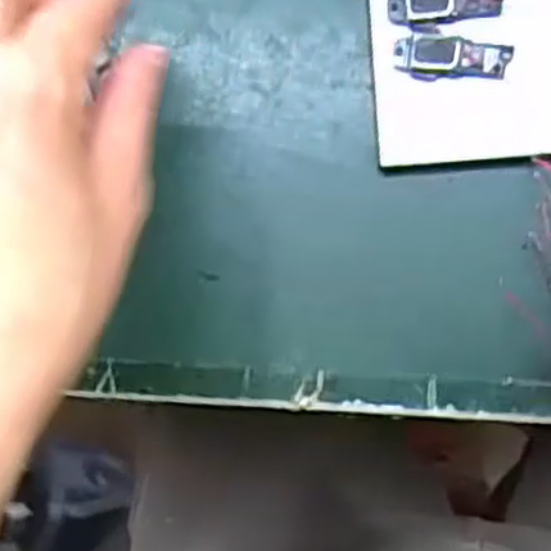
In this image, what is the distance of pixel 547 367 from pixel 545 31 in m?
0.12

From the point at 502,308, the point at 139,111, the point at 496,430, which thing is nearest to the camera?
the point at 139,111

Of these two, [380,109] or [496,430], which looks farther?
[496,430]

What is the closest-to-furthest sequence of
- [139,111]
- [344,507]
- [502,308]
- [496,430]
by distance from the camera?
[139,111] < [502,308] < [344,507] < [496,430]

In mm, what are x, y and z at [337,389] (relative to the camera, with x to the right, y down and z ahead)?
(21, 39, 324)

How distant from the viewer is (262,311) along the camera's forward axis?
331 millimetres

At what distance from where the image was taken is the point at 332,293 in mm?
328

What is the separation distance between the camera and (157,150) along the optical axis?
0.34m

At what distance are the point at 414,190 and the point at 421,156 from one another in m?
0.01

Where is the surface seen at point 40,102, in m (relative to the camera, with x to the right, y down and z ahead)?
(-0.059, -0.044, 0.239)

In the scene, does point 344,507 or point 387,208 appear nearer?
point 387,208

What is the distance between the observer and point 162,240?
34.1 centimetres

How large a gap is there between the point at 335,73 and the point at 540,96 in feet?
0.23

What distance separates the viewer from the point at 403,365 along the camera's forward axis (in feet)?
1.05

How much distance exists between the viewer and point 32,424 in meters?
0.25

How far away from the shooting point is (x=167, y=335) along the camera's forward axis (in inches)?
13.16

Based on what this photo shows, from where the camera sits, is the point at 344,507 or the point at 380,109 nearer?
the point at 380,109

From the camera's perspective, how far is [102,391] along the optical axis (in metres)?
0.33

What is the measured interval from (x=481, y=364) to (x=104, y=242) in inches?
5.44

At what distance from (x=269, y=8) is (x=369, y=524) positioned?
0.27 meters

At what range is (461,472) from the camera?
826 mm

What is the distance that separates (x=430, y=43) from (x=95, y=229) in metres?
0.14

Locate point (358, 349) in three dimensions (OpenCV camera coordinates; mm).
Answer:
(29, 26, 323)
